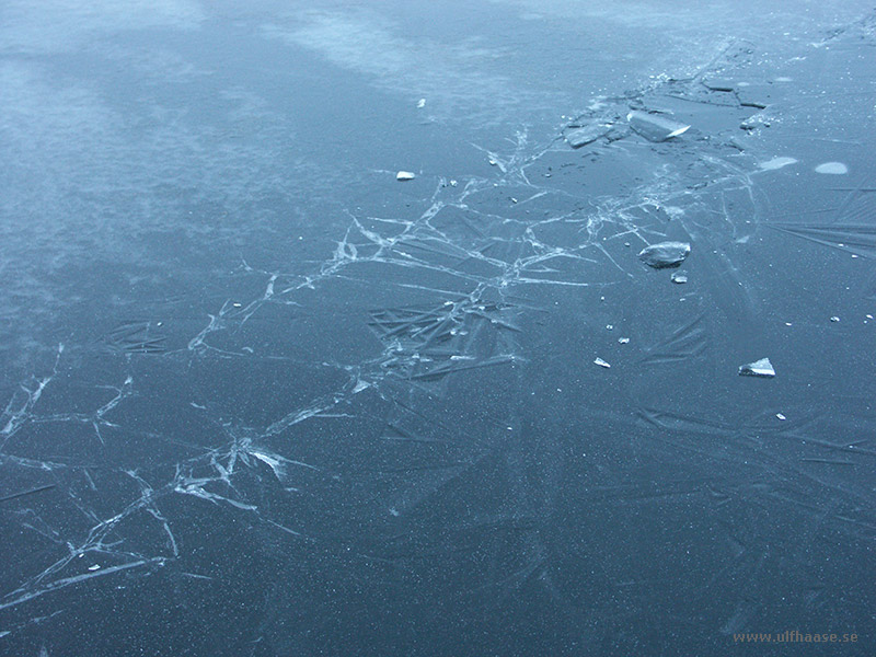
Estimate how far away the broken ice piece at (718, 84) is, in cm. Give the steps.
Endpoints: (702, 83), (734, 85)
Physical size ≈ 28.4 cm
Size in the image = √((734 − 702)² + (85 − 83)²) = 32 px
Focal length ≈ 700 px
Depth = focal length × physical size ÷ size in the image = 700 × 28.4 ÷ 32 = 621.2 cm
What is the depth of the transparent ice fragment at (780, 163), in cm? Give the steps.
Endpoints: (760, 170), (795, 158)
Physical size ≈ 26.8 cm
Size in the image = √((795 − 760)² + (170 − 158)²) = 37 px
Depth = focal length × physical size ÷ size in the image = 700 × 26.8 ÷ 37 = 507.0 cm
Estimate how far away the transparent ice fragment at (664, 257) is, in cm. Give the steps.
Endpoints: (638, 255), (691, 250)
Physical size ≈ 32.3 cm
Size in the image = √((691 − 638)² + (255 − 250)²) = 53 px
Depth = focal length × physical size ÷ size in the image = 700 × 32.3 ÷ 53 = 426.6 cm
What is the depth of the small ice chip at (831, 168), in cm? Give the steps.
Endpoints: (815, 168), (847, 168)
Physical size ≈ 23.3 cm
Size in the image = 847 − 815 = 32 px
Depth = focal length × physical size ÷ size in the image = 700 × 23.3 ÷ 32 = 509.7 cm
